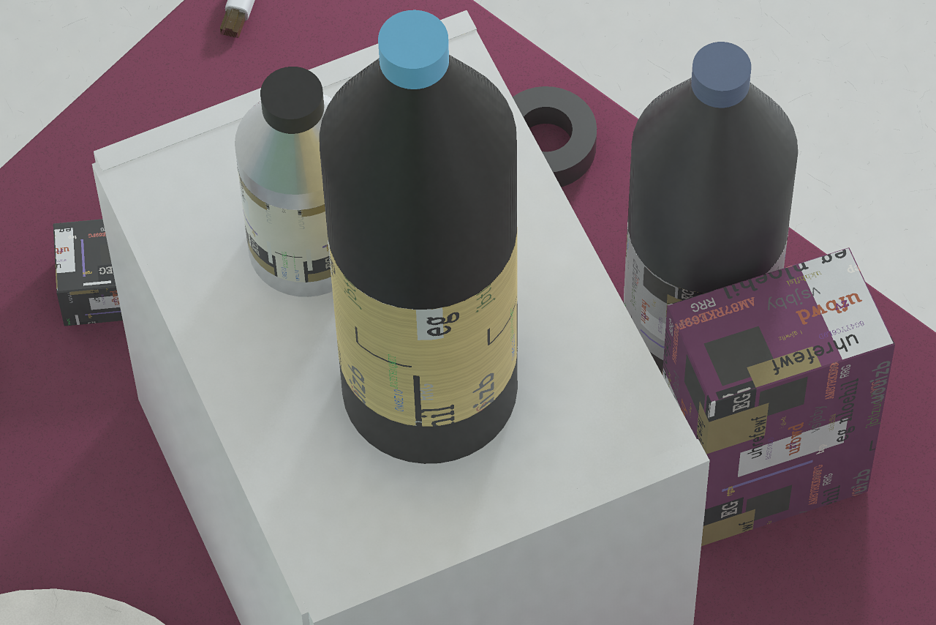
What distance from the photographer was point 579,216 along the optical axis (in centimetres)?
215.0

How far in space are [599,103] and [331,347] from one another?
1.416ft

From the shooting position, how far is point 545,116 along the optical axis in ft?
7.139

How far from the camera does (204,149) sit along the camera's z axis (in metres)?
1.870

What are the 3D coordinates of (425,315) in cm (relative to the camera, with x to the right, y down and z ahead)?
(-1.9, 0.2, 164.8)

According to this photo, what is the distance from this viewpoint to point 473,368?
170.5 centimetres

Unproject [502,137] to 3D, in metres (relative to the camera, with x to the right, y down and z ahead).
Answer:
(0.015, -0.077, 1.584)

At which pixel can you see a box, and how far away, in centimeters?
(781, 389), 190.4 centimeters

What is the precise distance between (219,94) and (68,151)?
0.323 feet

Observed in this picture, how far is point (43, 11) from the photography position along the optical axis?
3352mm

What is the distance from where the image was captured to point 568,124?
7.118 feet

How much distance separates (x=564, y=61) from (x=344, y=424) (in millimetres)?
1561

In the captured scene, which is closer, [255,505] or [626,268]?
[255,505]

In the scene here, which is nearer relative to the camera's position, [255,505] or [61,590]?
[255,505]

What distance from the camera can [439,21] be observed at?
1533 mm

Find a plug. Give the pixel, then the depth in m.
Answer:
[235,17], 2.209 m

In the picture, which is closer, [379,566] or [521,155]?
[379,566]

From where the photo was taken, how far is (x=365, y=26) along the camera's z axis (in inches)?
87.38

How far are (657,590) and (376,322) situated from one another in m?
0.298
